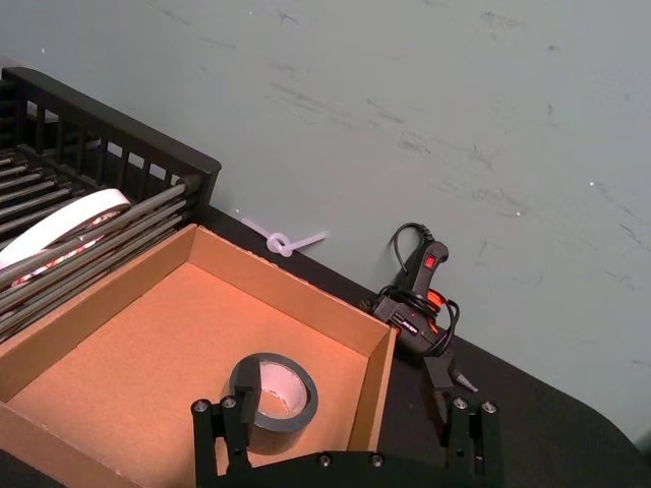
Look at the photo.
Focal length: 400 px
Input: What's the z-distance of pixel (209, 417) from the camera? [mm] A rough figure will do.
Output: 148 mm
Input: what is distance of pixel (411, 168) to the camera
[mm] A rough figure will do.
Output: 387 mm
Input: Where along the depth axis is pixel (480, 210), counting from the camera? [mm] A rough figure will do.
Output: 383 mm
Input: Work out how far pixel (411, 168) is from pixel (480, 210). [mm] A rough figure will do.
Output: 78 mm
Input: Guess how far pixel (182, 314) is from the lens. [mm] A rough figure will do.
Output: 314 mm
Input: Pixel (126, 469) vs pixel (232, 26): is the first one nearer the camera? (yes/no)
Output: yes
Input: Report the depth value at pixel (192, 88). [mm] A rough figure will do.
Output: 426 mm
